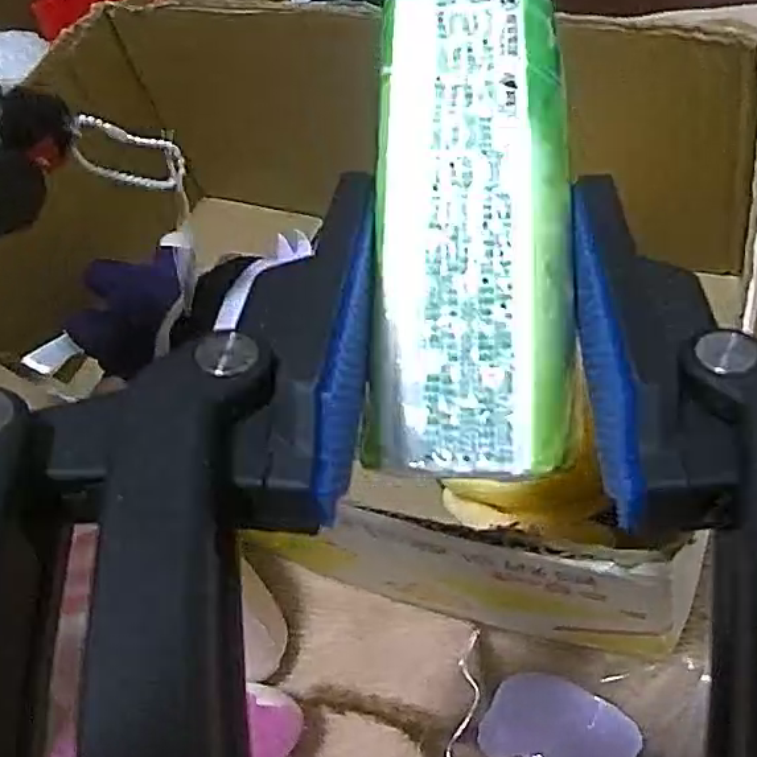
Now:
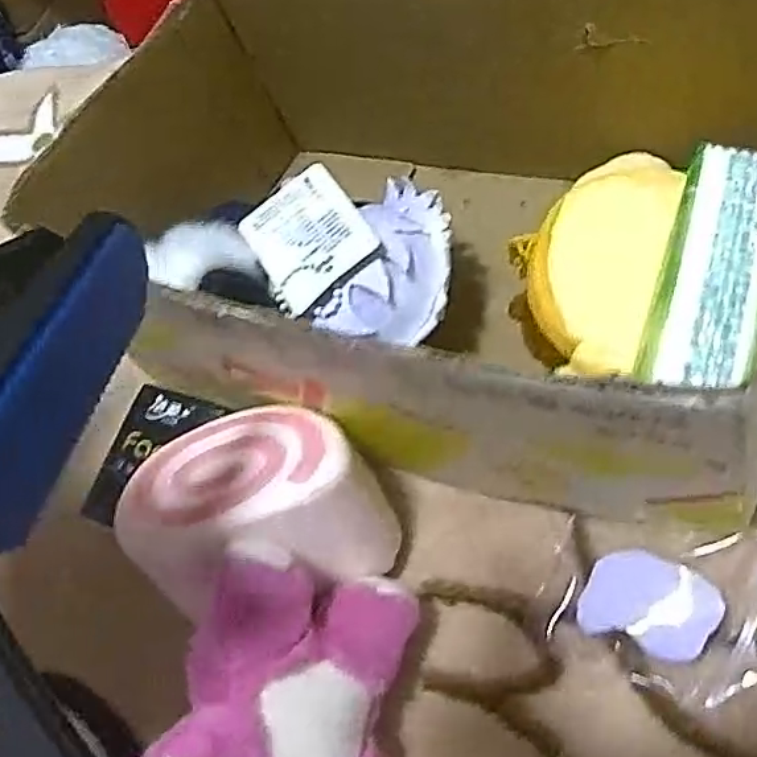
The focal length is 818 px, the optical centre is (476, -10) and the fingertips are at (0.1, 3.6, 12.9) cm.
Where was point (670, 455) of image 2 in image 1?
[580, 602]
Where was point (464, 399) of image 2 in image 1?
[346, 530]
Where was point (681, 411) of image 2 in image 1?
[590, 573]
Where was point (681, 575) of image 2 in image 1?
[594, 704]
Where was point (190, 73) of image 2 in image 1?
[84, 109]
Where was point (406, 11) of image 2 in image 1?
[317, 54]
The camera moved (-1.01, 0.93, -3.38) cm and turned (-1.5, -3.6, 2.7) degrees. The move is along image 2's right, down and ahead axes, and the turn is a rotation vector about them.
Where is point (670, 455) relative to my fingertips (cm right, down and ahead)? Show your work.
Match in image 1: (580, 602)
Lens distortion: too large to triangulate
Estimated depth ≈ 16.4 cm
Right of the camera ≈ 4.5 cm
Down from the camera ≈ 10.8 cm
From the fingertips = (right, down, depth) - fingertips = (4.5, 10.8, 16.4) - (0.1, 3.6, 12.9) = (4.4, 7.2, 3.5) cm
Would closing now pinch that exact spot? no
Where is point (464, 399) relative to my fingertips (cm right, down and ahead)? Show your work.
Match in image 1: (346, 530)
Lens distortion: too large to triangulate
Estimated depth ≈ 17.5 cm
Right of the camera ≈ -0.3 cm
Down from the camera ≈ 9.6 cm
From the fingertips = (right, down, depth) - fingertips = (-0.3, 9.6, 17.5) - (0.1, 3.6, 12.9) = (-0.4, 6.0, 4.6) cm
Would closing now pinch that exact spot? no
